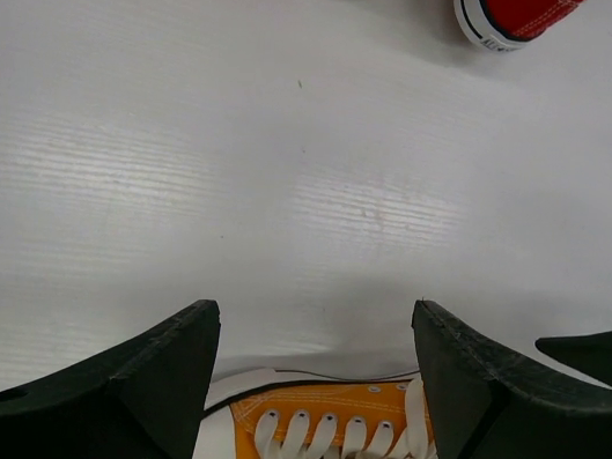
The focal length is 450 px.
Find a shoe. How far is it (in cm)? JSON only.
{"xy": [503, 10], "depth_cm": 26.7}
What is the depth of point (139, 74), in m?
0.268
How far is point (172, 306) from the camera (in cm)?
28.4
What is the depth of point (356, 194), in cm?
31.7
